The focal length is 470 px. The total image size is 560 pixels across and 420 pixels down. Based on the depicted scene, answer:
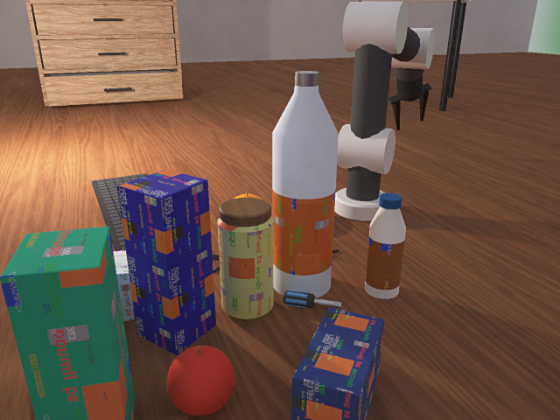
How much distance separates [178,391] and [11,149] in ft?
4.104

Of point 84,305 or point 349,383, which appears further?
point 349,383

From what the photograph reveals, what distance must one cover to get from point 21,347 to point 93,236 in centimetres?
10.1

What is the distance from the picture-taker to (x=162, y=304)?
547 mm

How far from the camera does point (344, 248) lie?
2.717 ft

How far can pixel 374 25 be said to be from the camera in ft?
2.651

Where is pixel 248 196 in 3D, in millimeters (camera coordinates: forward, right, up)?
(858, -58, 25)

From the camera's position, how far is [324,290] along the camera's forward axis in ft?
2.256

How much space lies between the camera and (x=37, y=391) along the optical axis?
386mm

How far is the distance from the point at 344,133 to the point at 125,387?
0.627m

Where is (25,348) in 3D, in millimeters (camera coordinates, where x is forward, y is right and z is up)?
(369, -199, -109)

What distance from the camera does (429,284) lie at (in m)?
0.717

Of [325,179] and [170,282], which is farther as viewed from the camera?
[325,179]

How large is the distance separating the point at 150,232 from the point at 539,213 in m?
0.818

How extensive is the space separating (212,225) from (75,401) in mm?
535

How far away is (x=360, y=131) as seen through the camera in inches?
35.08

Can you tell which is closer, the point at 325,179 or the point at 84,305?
the point at 84,305

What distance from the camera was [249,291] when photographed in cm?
60.9

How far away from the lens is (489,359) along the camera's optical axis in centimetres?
56.2

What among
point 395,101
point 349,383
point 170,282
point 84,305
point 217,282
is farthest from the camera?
point 395,101

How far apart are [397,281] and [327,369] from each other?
0.273 metres

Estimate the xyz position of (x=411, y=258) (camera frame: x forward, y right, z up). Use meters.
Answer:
(0.793, 0.222, -0.082)

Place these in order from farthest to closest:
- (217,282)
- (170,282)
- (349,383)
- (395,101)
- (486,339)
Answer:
(395,101), (217,282), (486,339), (170,282), (349,383)
